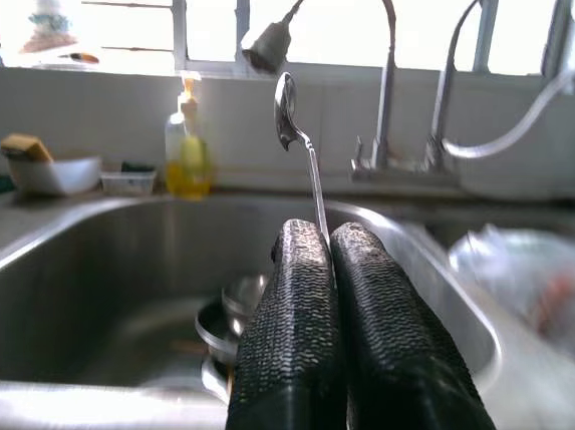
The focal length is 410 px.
> What's the z-distance of the spot at pixel x=486, y=43 from the camera in cm? No need to be exact. Digits only.
72
> Which object, the spot at pixel x=348, y=314 or the spot at pixel x=554, y=72, has more distance to the camera?
spot at pixel x=554, y=72
> From the camera's point of view, which is nearer: the spot at pixel x=353, y=176 or the spot at pixel x=544, y=46?
spot at pixel x=353, y=176
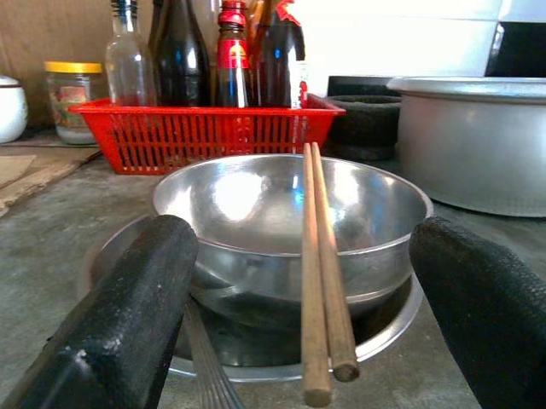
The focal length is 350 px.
> What's the z-distance of the bowl at x=290, y=221 from the camera in cm? No need to be exact. Digits only.
24
> Which object, the spot at pixel x=87, y=152 or the spot at pixel x=207, y=301, has more distance to the camera?
spot at pixel x=87, y=152
> From the camera's point of view, which is nearer: the spot at pixel x=330, y=319 or the spot at pixel x=120, y=332?
spot at pixel x=120, y=332
